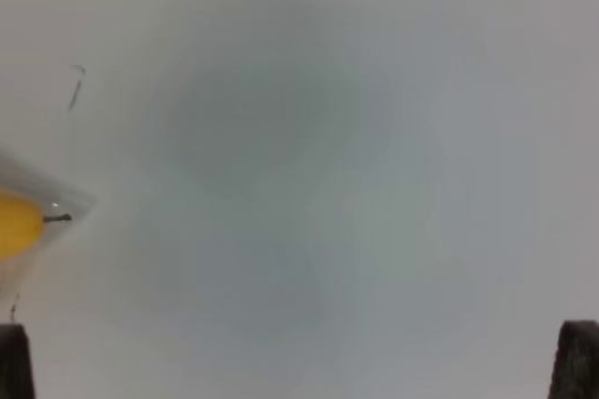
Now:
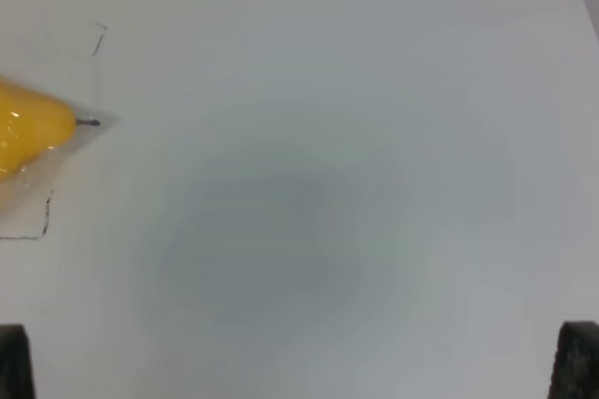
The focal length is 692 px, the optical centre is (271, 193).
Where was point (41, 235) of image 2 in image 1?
hidden
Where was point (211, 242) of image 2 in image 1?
[190, 373]
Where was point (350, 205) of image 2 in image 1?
[345, 329]
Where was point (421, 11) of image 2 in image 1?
[443, 62]
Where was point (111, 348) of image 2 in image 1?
out of view
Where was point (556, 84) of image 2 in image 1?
[586, 172]
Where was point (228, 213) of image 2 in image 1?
[210, 335]
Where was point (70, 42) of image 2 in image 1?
[40, 93]
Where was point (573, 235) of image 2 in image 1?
hidden
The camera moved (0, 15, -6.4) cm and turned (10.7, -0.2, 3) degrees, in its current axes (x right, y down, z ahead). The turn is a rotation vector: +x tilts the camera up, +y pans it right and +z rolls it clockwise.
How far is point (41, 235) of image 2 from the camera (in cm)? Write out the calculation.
Same point in image 1: hidden, so can't triangulate
Depth ≈ 44.2 cm
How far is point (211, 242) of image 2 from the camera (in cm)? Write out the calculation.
Same point in image 1: (190, 373)
Lens distortion: small
Without the rotation = (190, 373) rotated by (-10.7, 0.2, -3) degrees = (201, 524)
Disparity in y = 524 - 242 = 282 px
Pixels from centre = 524 - 193 = 331 px
Depth = (focal length * move down - pixels from centre * move ahead) / disparity = (692 * 15 - 331 * (-6.4)) / 282 = (10380 - (-2118.4)) / 282 = 12498.4 / 282 = 44.3 cm
